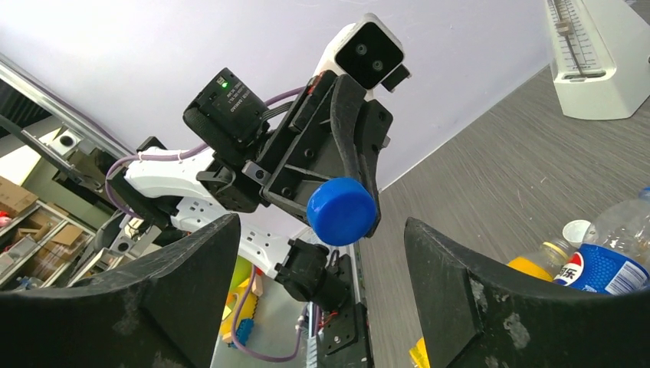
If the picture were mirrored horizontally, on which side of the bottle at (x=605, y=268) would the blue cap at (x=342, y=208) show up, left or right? right
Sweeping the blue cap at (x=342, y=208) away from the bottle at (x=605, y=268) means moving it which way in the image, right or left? left
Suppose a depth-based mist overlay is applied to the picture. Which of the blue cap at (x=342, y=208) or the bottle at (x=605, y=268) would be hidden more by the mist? the bottle
